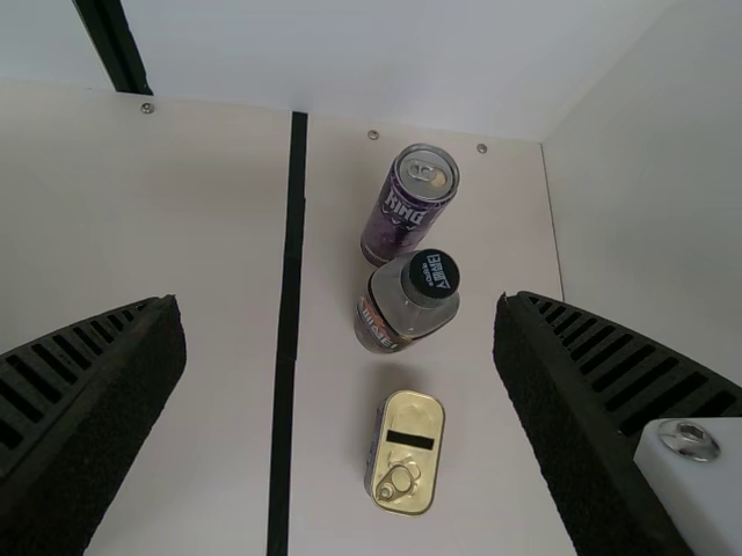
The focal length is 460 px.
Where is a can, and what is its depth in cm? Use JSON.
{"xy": [421, 184], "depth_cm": 36.3}
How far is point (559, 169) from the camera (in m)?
0.56
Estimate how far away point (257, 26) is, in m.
0.43
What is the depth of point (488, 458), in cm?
45.2
